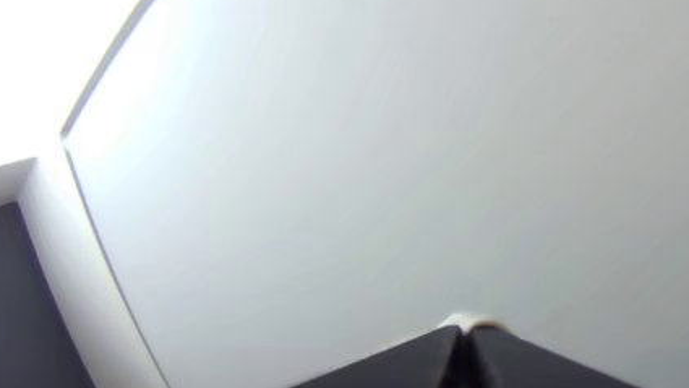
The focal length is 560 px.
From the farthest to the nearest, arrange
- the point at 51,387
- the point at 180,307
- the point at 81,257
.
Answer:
the point at 51,387
the point at 81,257
the point at 180,307

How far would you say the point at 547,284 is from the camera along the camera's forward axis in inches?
24.67

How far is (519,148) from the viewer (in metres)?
0.61

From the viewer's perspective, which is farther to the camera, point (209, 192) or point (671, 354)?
point (209, 192)

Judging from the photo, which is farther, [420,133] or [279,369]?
[279,369]

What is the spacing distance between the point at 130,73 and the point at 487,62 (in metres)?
0.73

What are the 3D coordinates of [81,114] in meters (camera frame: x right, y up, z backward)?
(-0.624, 0.179, -1.194)

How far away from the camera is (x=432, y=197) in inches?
27.35

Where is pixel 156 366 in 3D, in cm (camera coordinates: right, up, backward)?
(-46.1, -39.7, -123.1)

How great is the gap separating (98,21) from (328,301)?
77.5cm

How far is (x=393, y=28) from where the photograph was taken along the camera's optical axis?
2.223 ft

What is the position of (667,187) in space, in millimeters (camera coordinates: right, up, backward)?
(339, 7, -520)

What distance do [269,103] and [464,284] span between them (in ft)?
1.27

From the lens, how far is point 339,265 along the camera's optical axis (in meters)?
0.81

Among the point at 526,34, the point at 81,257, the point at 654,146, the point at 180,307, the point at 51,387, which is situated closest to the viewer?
the point at 654,146

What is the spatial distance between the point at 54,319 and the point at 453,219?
1440mm

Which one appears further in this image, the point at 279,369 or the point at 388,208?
the point at 279,369

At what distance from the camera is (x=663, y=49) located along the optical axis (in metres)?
0.49

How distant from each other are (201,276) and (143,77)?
1.281 feet

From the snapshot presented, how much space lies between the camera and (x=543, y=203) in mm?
609

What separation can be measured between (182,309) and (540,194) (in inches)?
30.49

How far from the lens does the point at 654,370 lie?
1.858 ft

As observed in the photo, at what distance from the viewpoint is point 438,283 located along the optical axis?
2.354ft
